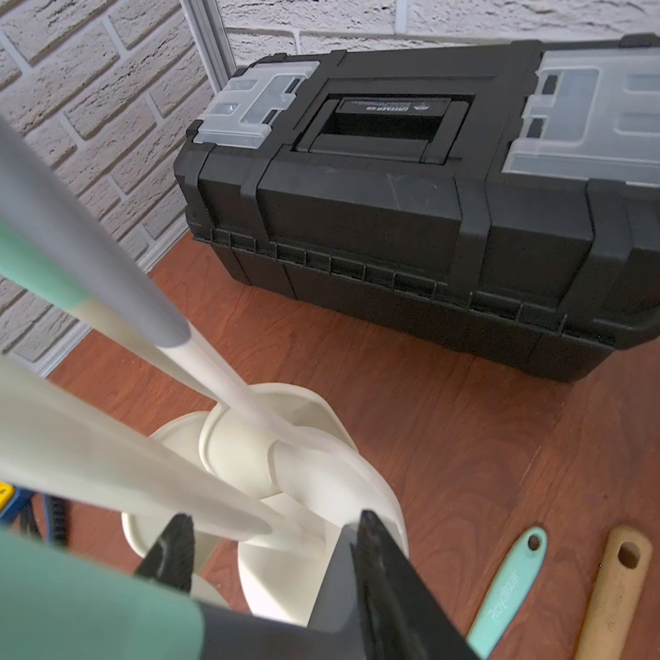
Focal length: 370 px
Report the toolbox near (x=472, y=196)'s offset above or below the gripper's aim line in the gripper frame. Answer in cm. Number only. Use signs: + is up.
5.1
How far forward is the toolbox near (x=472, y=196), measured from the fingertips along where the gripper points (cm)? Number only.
18.4
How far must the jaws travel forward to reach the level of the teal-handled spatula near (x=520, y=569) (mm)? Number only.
105
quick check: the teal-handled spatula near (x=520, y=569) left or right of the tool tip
right
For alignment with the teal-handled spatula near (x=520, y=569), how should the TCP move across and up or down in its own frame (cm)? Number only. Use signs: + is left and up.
[-17.6, -18.0]
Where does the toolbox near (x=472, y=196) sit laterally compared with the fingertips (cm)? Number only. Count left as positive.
-12.3
